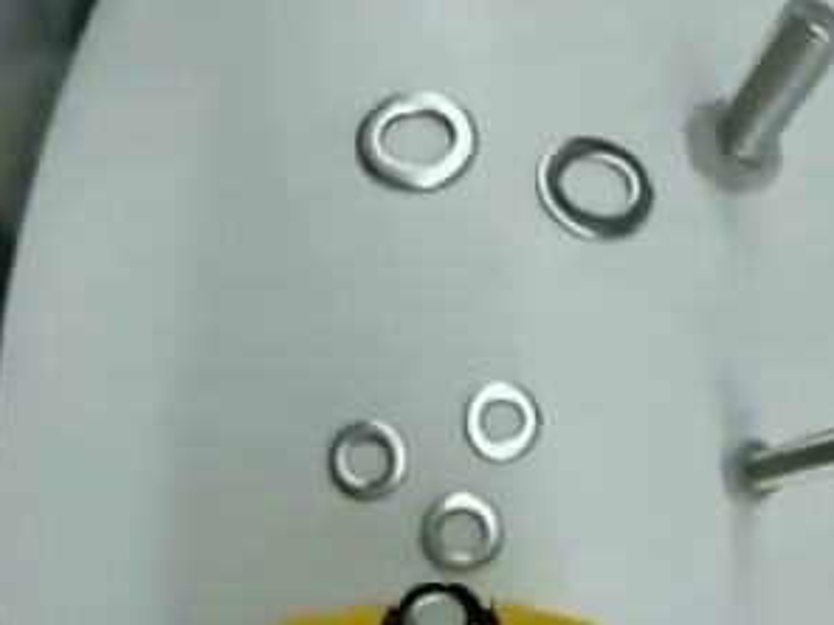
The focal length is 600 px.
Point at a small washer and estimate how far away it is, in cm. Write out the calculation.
Pixel: (359, 434)
Edge pixels: (369, 420), (369, 499)
Size in pixels = 499 - 420 = 79 px
Real size ≈ 2.0 cm
Depth = focal length · real size / size in pixels = 600 · 2.0 / 79 = 15.2 cm
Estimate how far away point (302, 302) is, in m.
0.162
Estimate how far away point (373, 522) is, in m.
0.144
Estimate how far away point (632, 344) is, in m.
0.156
